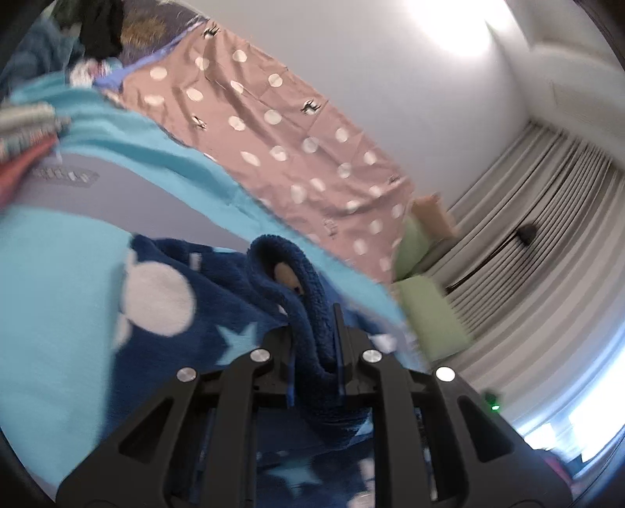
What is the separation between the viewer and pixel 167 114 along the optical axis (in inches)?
20.78

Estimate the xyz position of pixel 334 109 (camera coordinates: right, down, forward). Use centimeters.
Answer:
(10.5, -66.0, 100.8)

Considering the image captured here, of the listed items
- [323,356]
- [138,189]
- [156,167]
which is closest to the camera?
[323,356]

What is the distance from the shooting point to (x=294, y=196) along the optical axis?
78.1cm

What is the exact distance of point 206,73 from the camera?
0.682m

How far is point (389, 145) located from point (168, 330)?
1.375 m

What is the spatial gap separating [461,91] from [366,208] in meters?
1.075

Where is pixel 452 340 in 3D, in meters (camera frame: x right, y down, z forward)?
(0.705, 0.457, 0.997)

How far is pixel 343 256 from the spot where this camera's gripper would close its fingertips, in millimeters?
785

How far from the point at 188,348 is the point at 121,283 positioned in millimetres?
94

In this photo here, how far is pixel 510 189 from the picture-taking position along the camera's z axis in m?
1.232

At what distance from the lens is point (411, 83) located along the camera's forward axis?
1.036 meters

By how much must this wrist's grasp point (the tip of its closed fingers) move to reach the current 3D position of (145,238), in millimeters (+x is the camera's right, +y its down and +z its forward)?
(-145, -44, 44)

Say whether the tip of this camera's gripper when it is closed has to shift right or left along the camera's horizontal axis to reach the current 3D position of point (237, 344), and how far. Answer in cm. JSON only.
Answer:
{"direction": "left", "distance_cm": 6.2}

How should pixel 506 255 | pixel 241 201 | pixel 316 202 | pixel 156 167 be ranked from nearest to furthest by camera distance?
pixel 156 167 → pixel 241 201 → pixel 316 202 → pixel 506 255

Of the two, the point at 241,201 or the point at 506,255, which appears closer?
the point at 241,201

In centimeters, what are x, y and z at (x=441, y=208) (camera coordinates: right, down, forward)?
(78.5, -24.8, 130.6)

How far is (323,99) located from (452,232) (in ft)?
3.772

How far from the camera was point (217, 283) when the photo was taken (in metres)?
0.230

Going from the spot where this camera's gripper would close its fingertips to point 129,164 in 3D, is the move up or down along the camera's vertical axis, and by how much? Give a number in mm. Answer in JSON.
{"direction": "up", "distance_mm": 189}

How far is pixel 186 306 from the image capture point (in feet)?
0.550

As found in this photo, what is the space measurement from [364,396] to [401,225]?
133.2cm

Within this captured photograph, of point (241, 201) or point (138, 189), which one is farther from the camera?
point (241, 201)

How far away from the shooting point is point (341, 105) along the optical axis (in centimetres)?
105.8

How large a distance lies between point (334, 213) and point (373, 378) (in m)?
0.927

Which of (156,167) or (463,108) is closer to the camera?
(156,167)

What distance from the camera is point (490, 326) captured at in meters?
1.053
